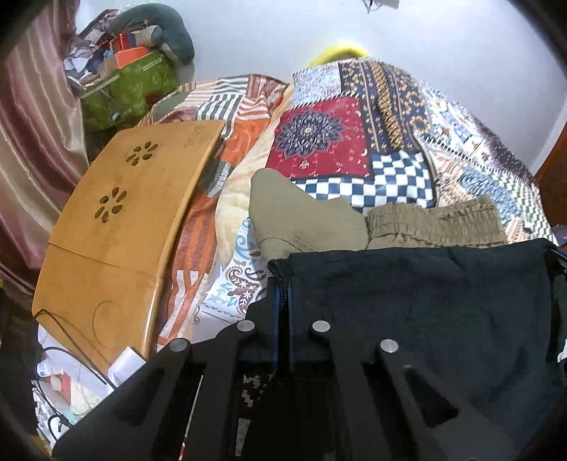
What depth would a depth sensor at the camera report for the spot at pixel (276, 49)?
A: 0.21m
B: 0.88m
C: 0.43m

B: 0.88m

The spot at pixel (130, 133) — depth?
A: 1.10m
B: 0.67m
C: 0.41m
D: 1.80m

C: 0.41m

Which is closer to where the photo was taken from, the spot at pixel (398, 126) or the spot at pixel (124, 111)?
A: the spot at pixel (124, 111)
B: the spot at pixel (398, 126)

B: the spot at pixel (398, 126)

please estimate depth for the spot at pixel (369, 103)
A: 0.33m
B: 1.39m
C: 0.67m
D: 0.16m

A: 0.33m

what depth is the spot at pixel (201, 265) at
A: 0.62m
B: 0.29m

B: 0.29m

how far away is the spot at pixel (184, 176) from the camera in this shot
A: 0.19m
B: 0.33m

B: 0.33m

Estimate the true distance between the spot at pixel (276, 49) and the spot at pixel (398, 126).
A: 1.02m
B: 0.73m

A: 1.02m

